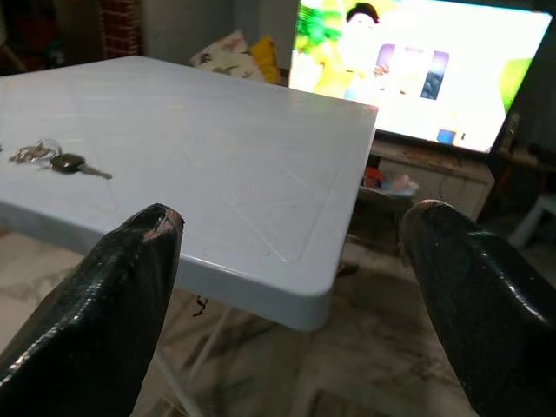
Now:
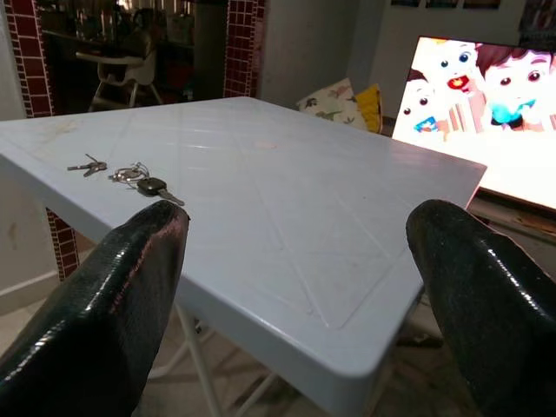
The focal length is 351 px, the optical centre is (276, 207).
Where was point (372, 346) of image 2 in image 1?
[325, 269]
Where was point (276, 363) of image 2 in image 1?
[248, 302]
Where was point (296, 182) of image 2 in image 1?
[218, 140]
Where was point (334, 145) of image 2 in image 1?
[243, 100]
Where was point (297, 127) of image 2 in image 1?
[201, 85]
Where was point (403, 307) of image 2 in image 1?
[341, 235]
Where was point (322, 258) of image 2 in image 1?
[264, 206]
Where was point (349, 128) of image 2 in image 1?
[253, 82]
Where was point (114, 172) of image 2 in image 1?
[15, 153]
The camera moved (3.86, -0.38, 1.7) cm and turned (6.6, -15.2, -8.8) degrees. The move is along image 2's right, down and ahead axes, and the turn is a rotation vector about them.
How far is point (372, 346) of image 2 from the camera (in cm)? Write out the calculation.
Match in image 1: (325, 269)
Lens distortion: small
With the camera's turn undone = (325, 269) rotated by (-6.6, 15.2, 8.8) degrees = (414, 333)
Shift in x = 414 - 372 = 42 px
Pixels from centre = 414 - 276 = 138 px
Depth = (focal length * move right - pixels from centre * move ahead) / shift = (351 * 3.86 - 138 * 1.7) / 42 = (1354.86 - 234.6) / 42 = 1120.26 / 42 = 26.7 cm
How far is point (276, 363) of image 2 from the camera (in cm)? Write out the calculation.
Match in image 1: (248, 302)
Lens distortion: small
With the camera's turn undone = (248, 302) rotated by (-6.6, 15.2, 8.8) degrees = (324, 350)
Shift in x = 324 - 276 = 48 px
Pixels from centre = 324 - 276 = 48 px
Depth = (focal length * move right - pixels from centre * move ahead) / shift = (351 * 3.86 - 48 * 1.7) / 48 = (1354.86 - 81.6) / 48 = 1273.26 / 48 = 26.5 cm
